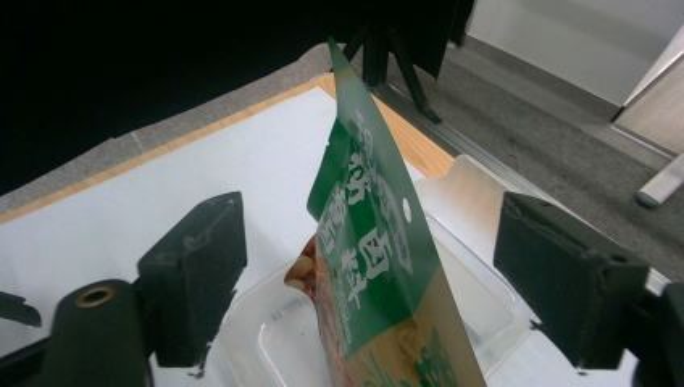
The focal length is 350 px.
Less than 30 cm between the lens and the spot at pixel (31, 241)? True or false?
False.
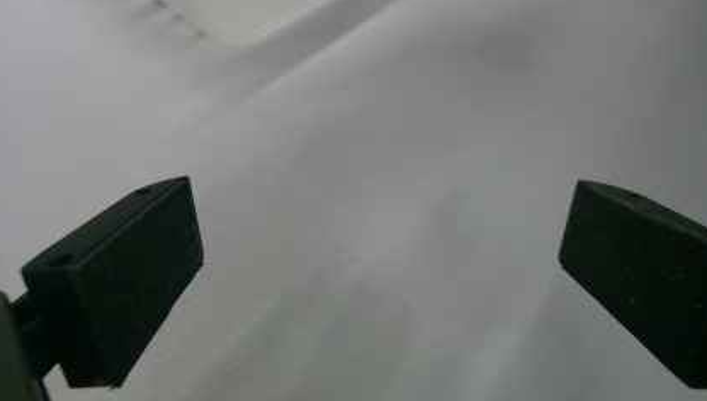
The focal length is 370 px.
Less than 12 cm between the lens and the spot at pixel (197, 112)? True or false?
False.
